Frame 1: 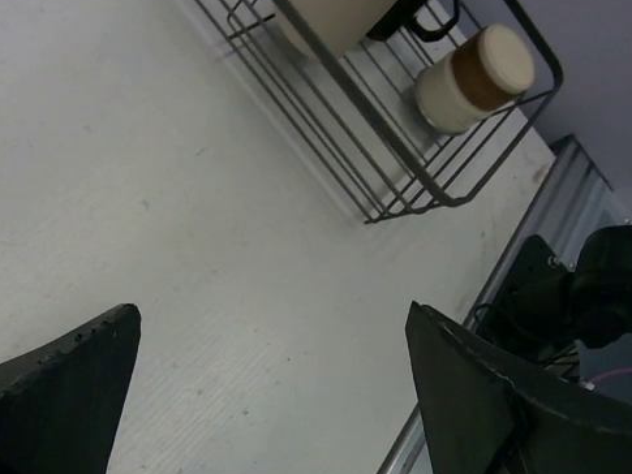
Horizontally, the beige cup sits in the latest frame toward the right.
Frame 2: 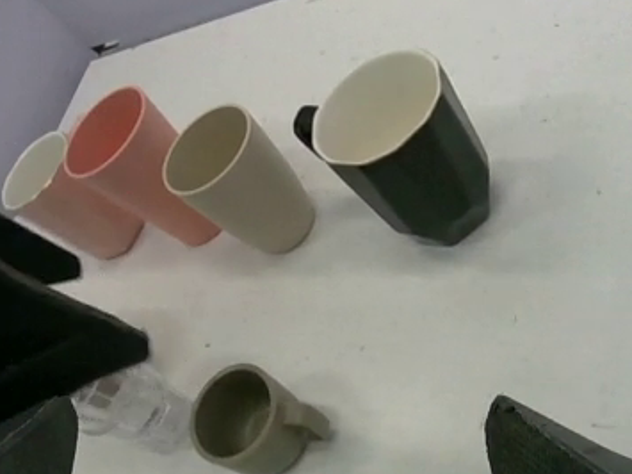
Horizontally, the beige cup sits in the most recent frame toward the left.
